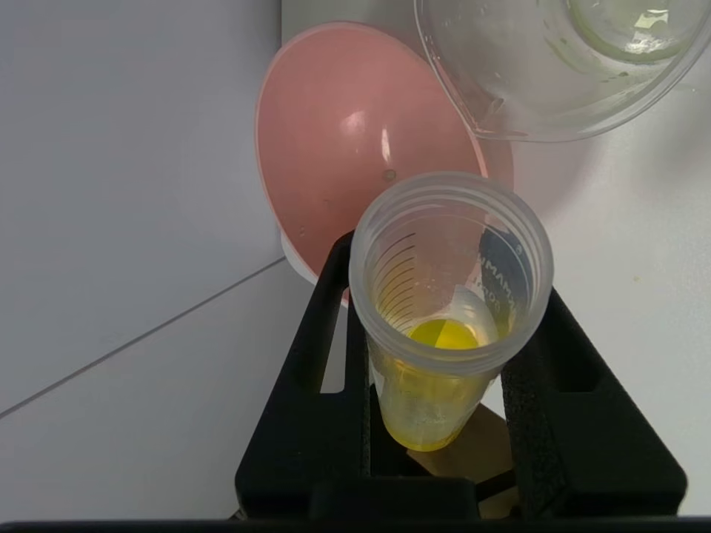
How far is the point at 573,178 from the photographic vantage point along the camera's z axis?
0.797ft

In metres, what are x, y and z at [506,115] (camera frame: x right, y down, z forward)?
(0.083, -0.083, 0.256)

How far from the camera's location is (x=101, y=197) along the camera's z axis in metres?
0.290

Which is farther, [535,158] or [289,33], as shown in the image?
[289,33]

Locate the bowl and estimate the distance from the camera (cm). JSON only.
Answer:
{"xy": [356, 141], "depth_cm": 29.6}

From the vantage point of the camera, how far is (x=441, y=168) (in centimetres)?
28.3

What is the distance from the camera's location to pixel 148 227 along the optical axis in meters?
0.327

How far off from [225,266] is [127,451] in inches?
7.01

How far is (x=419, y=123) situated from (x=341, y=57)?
0.202 feet

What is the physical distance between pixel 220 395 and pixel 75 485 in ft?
0.465

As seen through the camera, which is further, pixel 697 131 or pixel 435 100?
pixel 435 100

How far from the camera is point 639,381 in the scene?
26.5 cm

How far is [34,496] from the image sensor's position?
0.359 m

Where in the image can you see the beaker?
(555, 81)

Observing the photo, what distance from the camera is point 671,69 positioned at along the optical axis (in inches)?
7.53

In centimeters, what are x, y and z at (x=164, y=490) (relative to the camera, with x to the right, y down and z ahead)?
(-19.0, 22.4, 49.0)

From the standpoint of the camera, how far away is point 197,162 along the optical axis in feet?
1.081

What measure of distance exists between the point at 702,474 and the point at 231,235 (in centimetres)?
35.7

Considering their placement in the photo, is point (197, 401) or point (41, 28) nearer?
point (41, 28)
